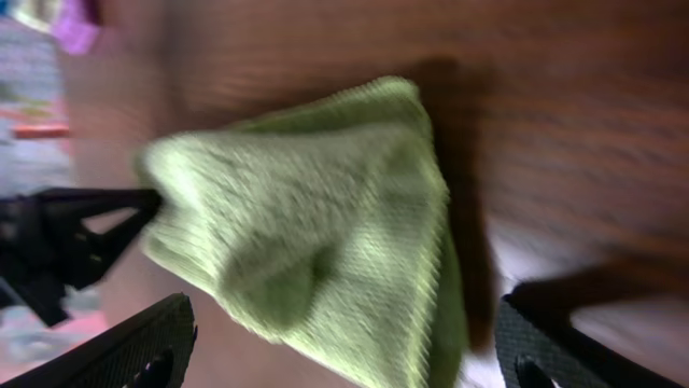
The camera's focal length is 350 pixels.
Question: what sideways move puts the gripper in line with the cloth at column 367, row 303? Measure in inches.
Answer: right: 0.3in

